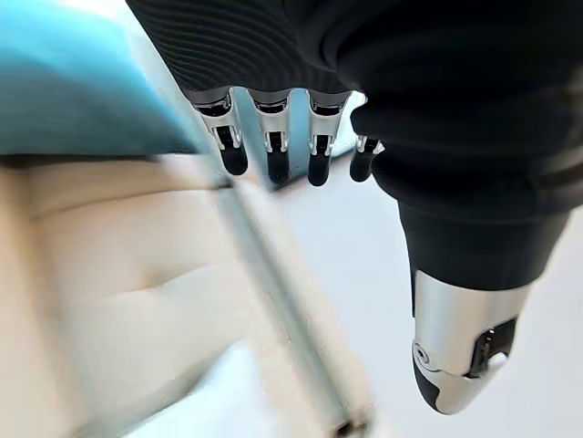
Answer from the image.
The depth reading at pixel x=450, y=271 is 6.4 cm.
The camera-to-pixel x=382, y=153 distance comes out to 6.8 cm.
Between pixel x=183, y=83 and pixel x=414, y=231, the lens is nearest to pixel x=414, y=231.
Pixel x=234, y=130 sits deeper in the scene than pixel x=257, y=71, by 5.7 cm.
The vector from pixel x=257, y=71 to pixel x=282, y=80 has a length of 0.9 cm.
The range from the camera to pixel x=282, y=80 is 9.1 cm.
